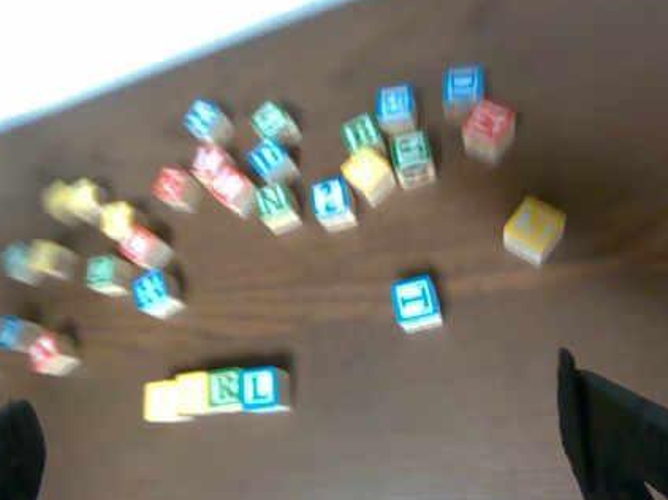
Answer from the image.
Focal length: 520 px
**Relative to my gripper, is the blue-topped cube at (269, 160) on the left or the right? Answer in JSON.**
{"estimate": "left"}

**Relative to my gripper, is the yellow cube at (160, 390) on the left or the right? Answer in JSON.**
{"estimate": "left"}

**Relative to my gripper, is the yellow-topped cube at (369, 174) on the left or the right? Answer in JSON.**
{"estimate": "right"}

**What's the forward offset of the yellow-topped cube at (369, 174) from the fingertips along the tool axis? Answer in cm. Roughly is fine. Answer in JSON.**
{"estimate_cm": 34}

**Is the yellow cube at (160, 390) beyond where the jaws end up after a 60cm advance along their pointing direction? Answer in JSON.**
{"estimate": false}

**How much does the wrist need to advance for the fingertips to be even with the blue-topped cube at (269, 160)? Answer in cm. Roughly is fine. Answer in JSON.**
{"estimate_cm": 39}

